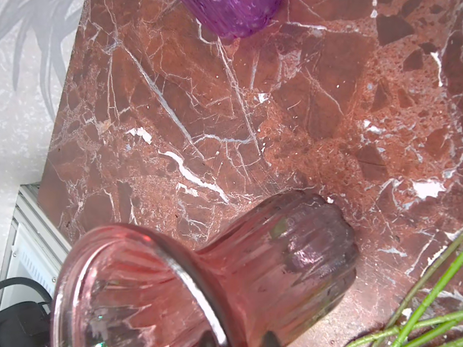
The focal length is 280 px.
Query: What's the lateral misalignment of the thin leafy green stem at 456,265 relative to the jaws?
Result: 17.1 cm to the right or so.
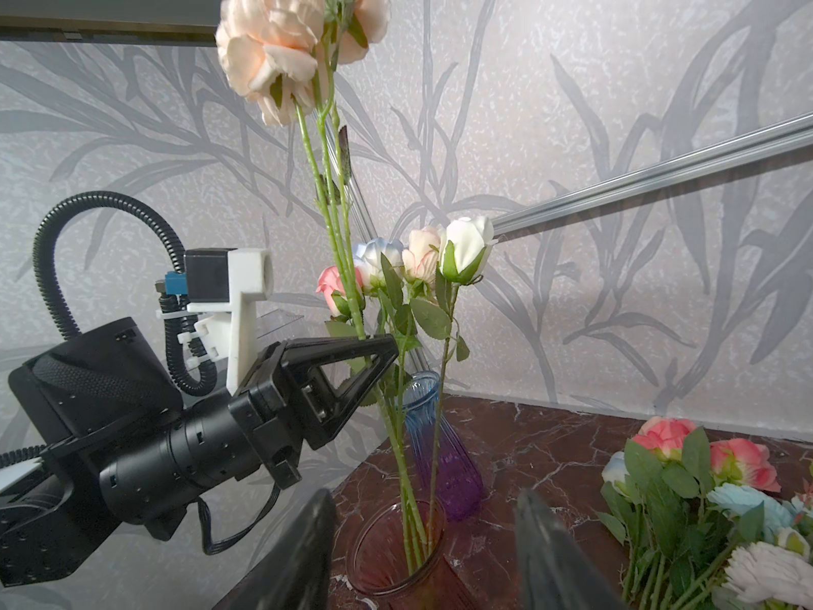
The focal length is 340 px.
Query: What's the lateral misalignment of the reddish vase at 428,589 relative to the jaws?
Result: 0.9 cm to the right or so.
